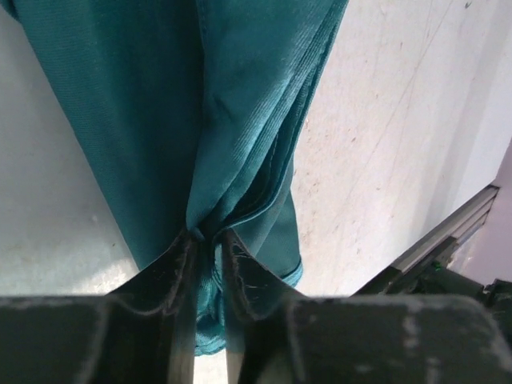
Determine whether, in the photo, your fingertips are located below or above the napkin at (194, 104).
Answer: Below.
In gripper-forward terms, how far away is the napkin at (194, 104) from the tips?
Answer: About 3.4 cm.
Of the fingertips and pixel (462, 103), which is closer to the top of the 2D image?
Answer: Pixel (462, 103).
